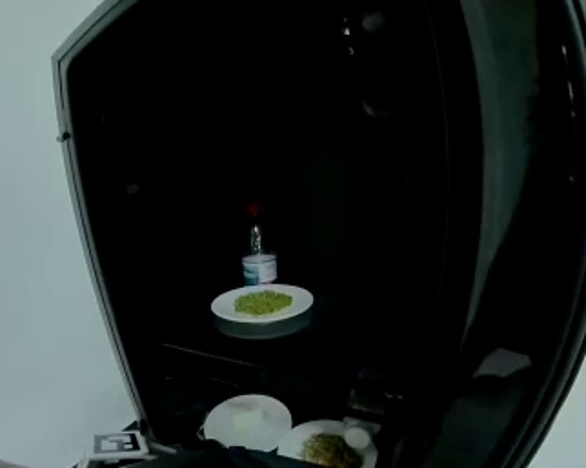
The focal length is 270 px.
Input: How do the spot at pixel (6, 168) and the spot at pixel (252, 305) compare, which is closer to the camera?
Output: spot at pixel (252, 305)
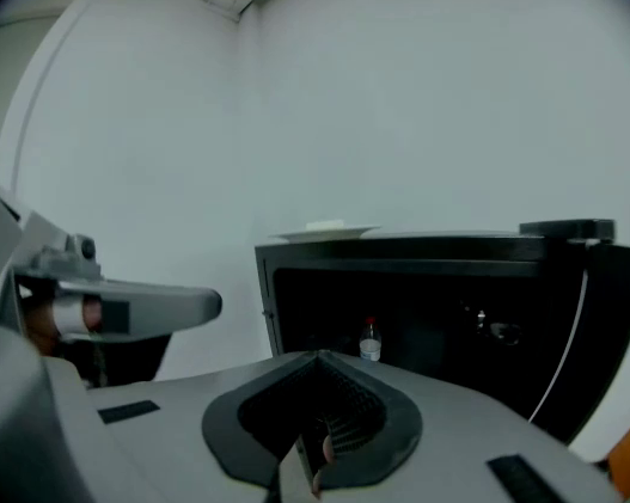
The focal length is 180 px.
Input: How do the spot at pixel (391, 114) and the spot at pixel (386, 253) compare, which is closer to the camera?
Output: spot at pixel (386, 253)
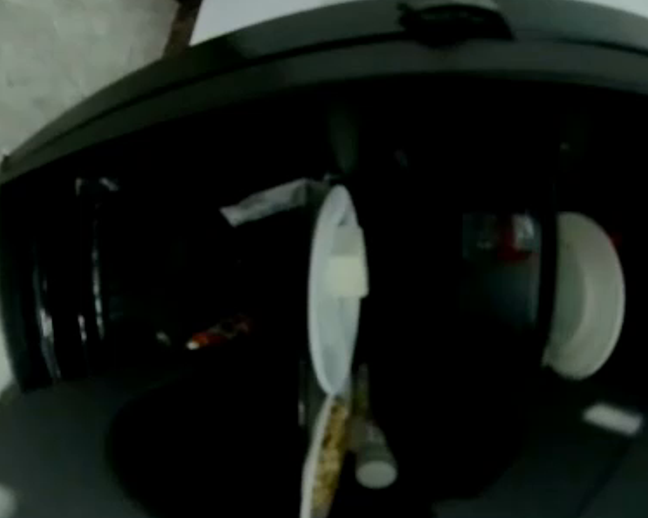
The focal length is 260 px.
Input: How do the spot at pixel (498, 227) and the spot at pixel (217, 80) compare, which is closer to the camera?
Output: spot at pixel (217, 80)
